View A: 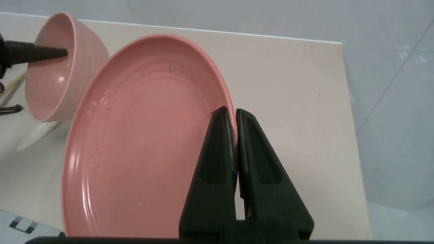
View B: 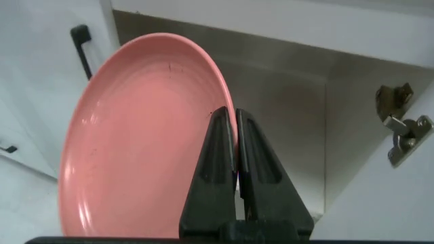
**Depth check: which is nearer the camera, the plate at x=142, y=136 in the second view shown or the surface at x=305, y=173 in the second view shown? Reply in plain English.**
Looks like the plate at x=142, y=136 in the second view shown.

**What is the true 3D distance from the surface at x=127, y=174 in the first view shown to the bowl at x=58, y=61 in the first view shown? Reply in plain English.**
Approximately 10.9 in.

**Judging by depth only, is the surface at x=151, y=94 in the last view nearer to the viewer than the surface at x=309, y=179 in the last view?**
Yes

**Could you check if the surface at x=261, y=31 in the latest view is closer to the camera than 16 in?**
Yes

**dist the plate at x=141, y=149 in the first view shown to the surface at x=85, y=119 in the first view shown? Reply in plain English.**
Looks like 2.7 in.

